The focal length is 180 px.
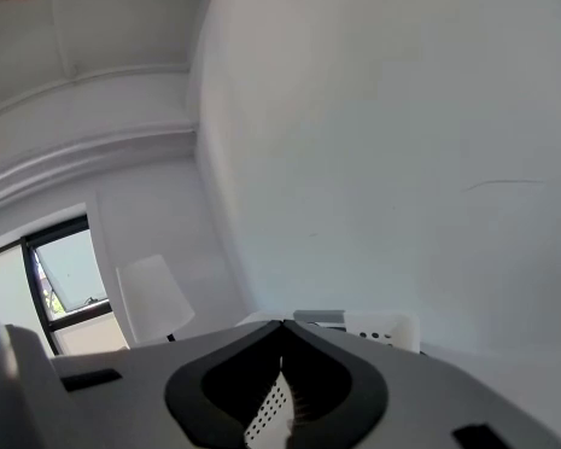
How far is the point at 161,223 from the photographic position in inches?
55.44

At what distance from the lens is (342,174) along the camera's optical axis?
1.251ft

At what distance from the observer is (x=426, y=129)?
22.1 centimetres

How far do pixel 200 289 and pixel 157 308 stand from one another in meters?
1.288

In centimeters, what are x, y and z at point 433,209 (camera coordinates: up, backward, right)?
(2.7, -24.3, 24.8)

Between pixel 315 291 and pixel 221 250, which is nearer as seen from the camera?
pixel 315 291

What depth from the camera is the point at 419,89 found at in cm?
20.7

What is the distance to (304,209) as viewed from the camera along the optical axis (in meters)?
0.513

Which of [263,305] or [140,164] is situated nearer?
[263,305]

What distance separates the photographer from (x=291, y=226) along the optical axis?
591 millimetres

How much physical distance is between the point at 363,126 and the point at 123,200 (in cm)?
177.4

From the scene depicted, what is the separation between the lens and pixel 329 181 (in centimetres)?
41.4

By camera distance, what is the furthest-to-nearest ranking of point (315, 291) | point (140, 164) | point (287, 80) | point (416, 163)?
1. point (140, 164)
2. point (315, 291)
3. point (287, 80)
4. point (416, 163)

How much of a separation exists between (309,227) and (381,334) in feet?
1.204

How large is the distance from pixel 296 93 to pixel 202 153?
45.25 inches

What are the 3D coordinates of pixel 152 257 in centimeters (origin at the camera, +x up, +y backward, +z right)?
(-7.4, -37.4, -29.9)

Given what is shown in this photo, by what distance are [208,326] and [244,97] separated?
169.0 centimetres

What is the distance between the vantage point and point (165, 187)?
1473mm

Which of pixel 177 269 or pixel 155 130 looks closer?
pixel 155 130

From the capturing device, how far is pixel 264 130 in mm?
575

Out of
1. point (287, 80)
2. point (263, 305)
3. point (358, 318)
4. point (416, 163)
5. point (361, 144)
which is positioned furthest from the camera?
point (263, 305)

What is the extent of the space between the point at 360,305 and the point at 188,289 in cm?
145.3

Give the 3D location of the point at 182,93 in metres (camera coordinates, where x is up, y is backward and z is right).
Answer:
(1.380, -1.572, -1.027)
